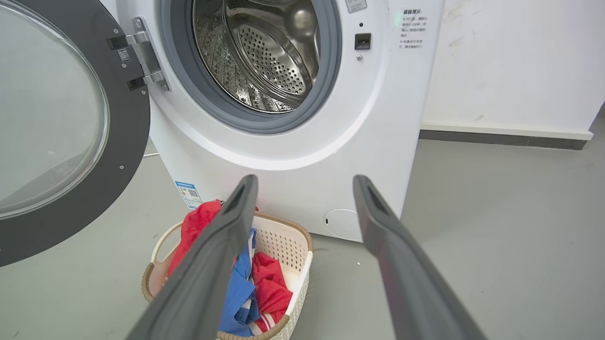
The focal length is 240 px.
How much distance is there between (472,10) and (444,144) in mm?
461

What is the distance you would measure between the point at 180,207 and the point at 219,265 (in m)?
0.84

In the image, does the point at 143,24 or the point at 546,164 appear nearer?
the point at 143,24

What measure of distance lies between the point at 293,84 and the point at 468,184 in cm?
65.4

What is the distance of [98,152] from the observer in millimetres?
448

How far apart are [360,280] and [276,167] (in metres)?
0.32

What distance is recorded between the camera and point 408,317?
0.208ft

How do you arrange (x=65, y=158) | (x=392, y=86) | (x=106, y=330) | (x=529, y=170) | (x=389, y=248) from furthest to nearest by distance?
(x=529, y=170)
(x=106, y=330)
(x=65, y=158)
(x=392, y=86)
(x=389, y=248)

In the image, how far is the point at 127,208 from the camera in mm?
841

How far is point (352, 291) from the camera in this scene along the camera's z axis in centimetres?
54.2

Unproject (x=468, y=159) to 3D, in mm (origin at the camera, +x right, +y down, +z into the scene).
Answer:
(600, -40, 870)

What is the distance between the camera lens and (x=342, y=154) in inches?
17.86

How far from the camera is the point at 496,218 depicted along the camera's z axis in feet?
2.14

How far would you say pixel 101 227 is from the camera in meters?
0.78

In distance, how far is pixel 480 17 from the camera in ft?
2.36

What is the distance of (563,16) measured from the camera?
2.127ft

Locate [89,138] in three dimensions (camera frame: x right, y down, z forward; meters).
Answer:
(-0.392, -0.059, 0.432)

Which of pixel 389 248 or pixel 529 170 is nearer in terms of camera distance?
pixel 389 248

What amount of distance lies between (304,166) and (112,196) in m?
0.40

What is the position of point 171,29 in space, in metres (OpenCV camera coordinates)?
(-0.240, -0.259, 0.435)

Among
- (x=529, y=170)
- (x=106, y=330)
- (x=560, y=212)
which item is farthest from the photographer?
(x=529, y=170)

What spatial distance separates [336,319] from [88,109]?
619 millimetres

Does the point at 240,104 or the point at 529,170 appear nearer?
the point at 240,104
